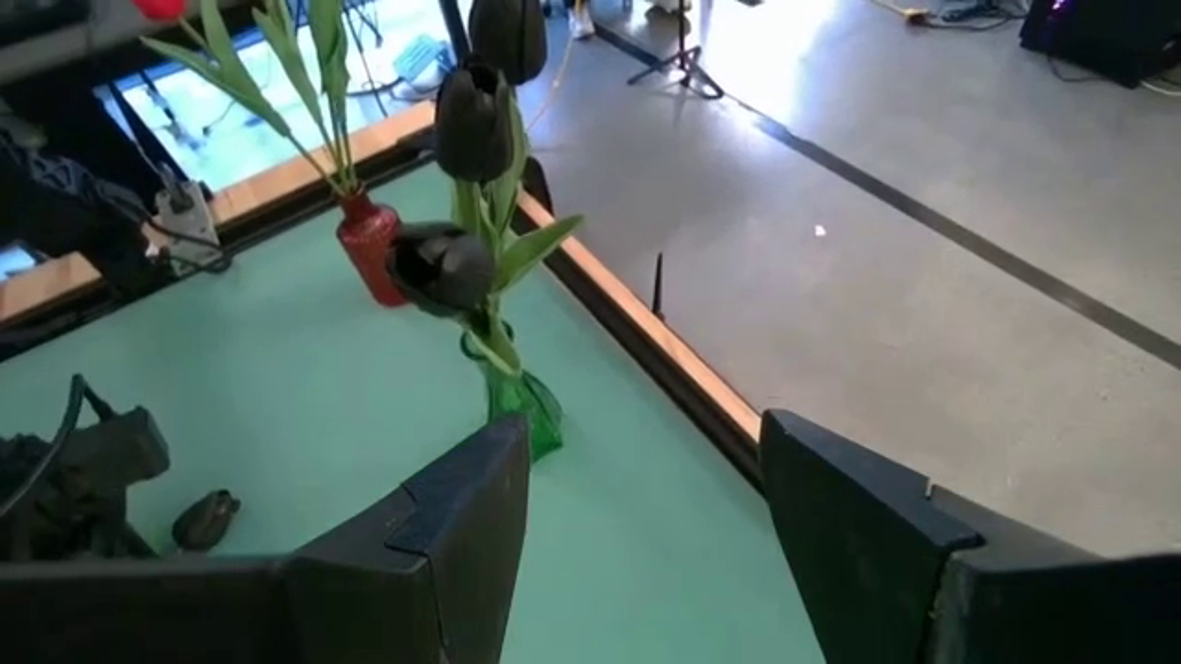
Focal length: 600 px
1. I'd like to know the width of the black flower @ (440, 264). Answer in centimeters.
about 3.6 centimeters
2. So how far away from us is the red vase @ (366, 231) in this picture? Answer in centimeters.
about 54.4 centimeters
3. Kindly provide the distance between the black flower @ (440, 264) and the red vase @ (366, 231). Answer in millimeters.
about 396 millimeters
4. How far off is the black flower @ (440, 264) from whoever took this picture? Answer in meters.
about 0.191 meters
